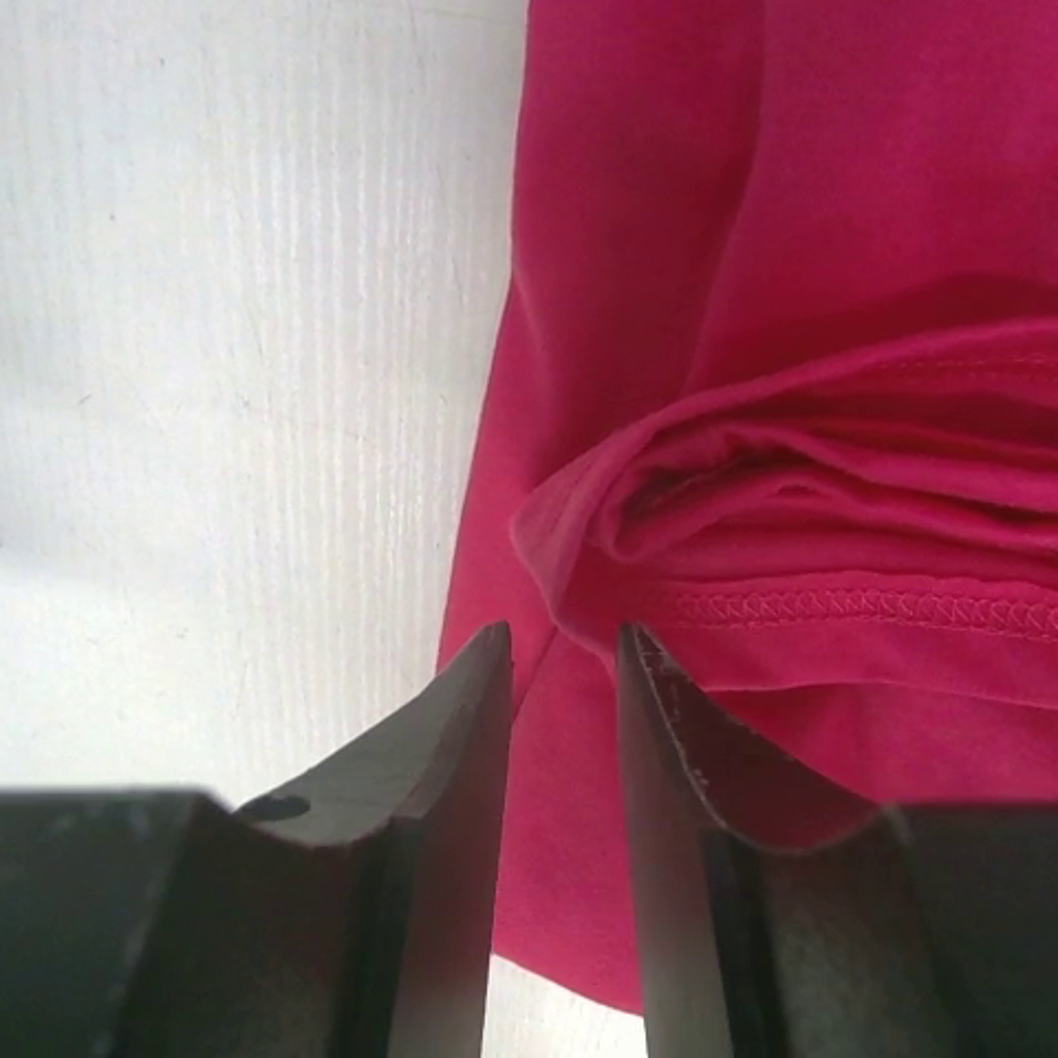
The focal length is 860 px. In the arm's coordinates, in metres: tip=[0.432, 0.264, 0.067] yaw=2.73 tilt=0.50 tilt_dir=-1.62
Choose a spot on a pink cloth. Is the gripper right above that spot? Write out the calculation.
Pink cloth: at (882, 384)
Spot straight below the gripper: (576, 605)
Error right in the picture ≈ 0.050 m
Error up in the picture ≈ 0.043 m
Picture right, in the arm's axes = (cos(yaw), sin(yaw)) = (cos(2.73), sin(2.73)) = (-0.916, 0.400)
Picture up, in the arm's axes = (-sin(yaw), cos(yaw)) = (-0.400, -0.916)
Move = error right × picture right + error up × picture up = 0.050 × (-0.916, 0.400) + 0.043 × (-0.400, -0.916) = (-0.063, -0.019) m
Goal = tip + move = (0.432, 0.264) + (-0.063, -0.019) = (0.369, 0.245) m
Distance to move = √((-0.063)² + (-0.019)²) = 0.066 m
Lined up (within 0.02 m)? 0.066 ≥ 0.02, so no
